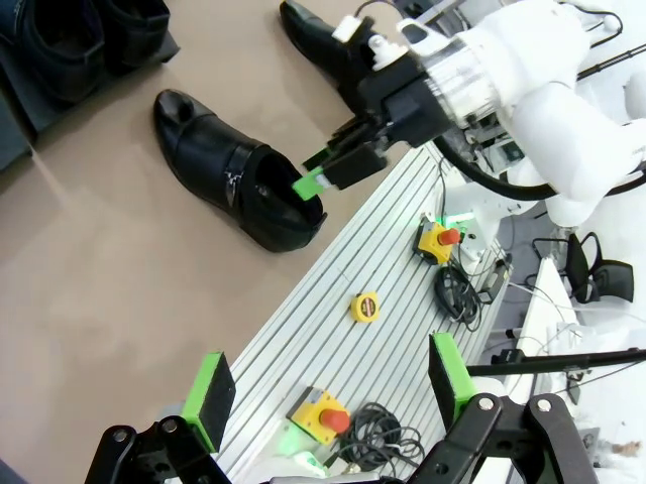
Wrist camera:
Q: At what distance from the camera does the spot at column 304, row 390 appear?
A: 638 mm
Q: How far does the ribbed metal rail at column 333, row 333 lie from the point of view of this shot?
A: 696 mm
Q: I need to know which is nearer the camera, the spot at column 520, row 276 or the spot at column 472, row 235.
A: the spot at column 472, row 235
Q: the camera and the spot at column 415, row 210 less than 2000 mm apart? (Y/N)
A: Y
Q: Estimate the real-world distance between the ribbed metal rail at column 333, row 333 and the spot at column 472, row 235.
A: 494 mm
Q: In this picture, how far from the camera is the spot at column 510, row 301?
A: 2442 mm
Q: Please determine how far apart the spot at column 304, row 390 and the spot at column 510, row 301 are.
A: 2287 mm
Q: The spot at column 138, row 386: less than 200 mm from camera? (Y/N)
A: N
